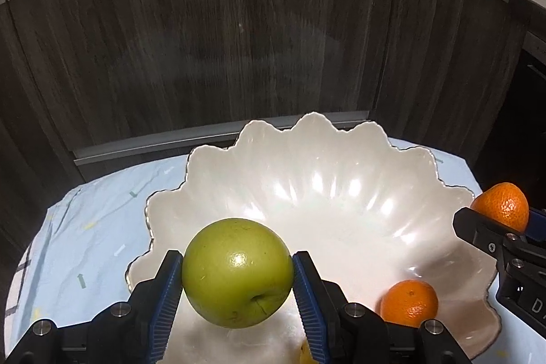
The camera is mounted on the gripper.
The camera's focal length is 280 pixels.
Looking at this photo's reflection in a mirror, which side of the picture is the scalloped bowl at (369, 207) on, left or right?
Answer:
left
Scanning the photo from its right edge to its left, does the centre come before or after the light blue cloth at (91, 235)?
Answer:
before
